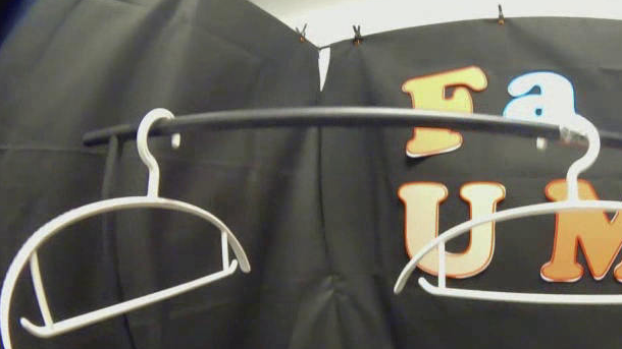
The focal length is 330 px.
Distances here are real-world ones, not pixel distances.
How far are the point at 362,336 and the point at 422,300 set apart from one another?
0.318 metres

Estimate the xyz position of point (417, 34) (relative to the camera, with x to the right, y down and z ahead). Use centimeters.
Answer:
(34.5, -61.9, 109.8)

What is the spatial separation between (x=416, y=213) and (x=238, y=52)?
848 mm

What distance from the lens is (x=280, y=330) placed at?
972 mm

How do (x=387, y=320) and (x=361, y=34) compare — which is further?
(x=361, y=34)

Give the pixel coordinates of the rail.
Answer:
(358, 118)

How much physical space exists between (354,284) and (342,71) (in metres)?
0.938

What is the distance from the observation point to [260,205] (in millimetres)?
1041

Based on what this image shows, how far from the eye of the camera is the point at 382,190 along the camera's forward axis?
1042mm

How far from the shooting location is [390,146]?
1.051 meters

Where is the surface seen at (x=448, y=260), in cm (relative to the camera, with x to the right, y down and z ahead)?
(38.5, 28.3, 84.2)

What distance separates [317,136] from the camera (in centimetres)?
129.2

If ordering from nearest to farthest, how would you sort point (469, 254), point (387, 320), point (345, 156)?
1. point (469, 254)
2. point (387, 320)
3. point (345, 156)

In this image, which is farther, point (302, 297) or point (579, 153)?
point (302, 297)

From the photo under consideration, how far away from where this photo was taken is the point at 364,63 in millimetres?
1225

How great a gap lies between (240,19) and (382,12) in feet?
2.038

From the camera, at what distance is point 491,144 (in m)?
0.816

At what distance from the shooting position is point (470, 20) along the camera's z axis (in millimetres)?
964
